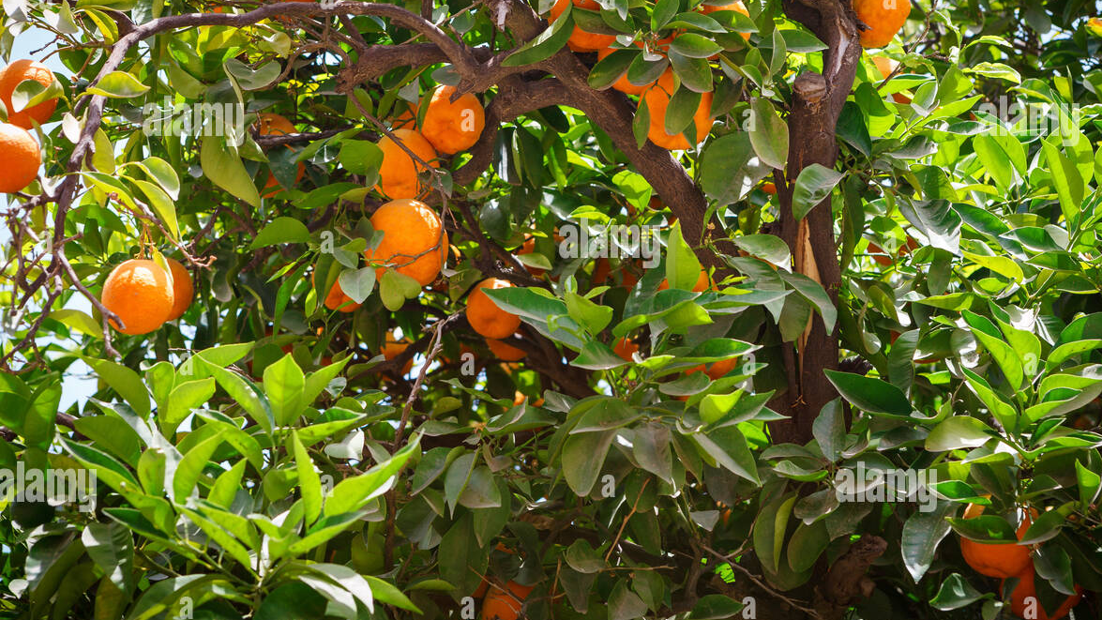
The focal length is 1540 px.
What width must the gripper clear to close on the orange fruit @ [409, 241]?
7 cm
